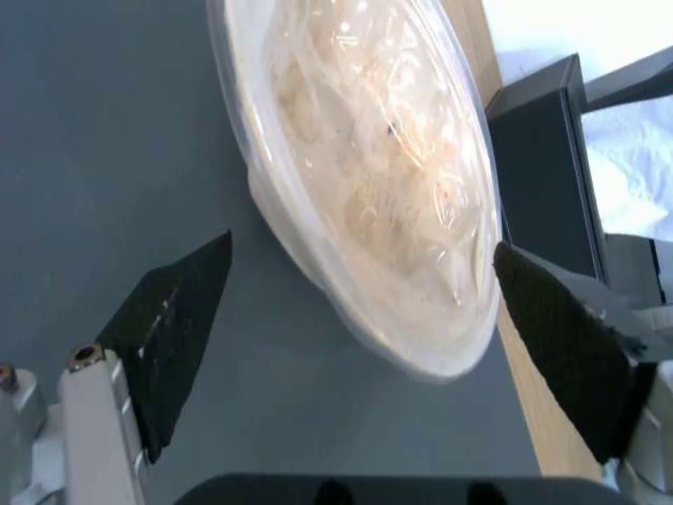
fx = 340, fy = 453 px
[request] Does the bowl near [371, 175] fall at a range of less than 490 mm from the camera?
Options: No | Yes
[reply] Yes
[request] Can you see whether the point at [464, 305] or the point at [200, 325] is farther from the camera?
Options: the point at [200, 325] | the point at [464, 305]
[reply] the point at [464, 305]
[request] The point at [415, 41] and the point at [158, 234]: which of them is farther from the lens?
Options: the point at [415, 41] | the point at [158, 234]
[reply] the point at [415, 41]
[request] farther from camera: the point at [233, 400] or the point at [330, 264]?
Options: the point at [330, 264] | the point at [233, 400]
[reply] the point at [233, 400]
[request] I'd like the distance from the camera to the point at [160, 125].
Options: 84 mm | 148 mm
[reply] 148 mm
